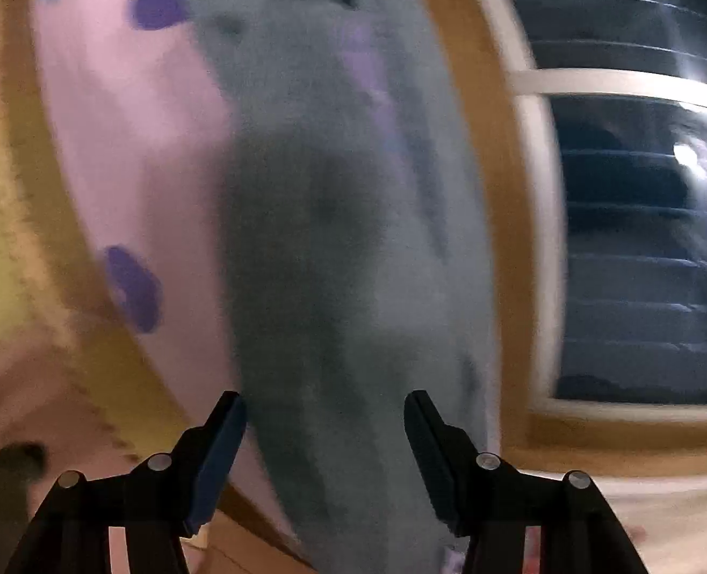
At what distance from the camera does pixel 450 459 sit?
0.079m

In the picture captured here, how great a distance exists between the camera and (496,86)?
355 millimetres

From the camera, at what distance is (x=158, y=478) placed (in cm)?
6.1

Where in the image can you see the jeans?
(343, 271)

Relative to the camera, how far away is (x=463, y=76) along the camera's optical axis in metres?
0.360

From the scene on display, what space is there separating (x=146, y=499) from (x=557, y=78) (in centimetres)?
61.8

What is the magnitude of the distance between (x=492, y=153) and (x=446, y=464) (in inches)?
16.46

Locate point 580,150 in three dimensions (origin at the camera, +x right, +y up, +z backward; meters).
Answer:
(0.358, 0.217, -0.394)

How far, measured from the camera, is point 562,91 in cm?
37.2

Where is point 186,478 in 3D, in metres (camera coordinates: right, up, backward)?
(-0.041, -0.048, -0.065)

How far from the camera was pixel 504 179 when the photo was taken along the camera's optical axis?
0.396 meters

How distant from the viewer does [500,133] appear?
0.377m

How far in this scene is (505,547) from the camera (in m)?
0.046
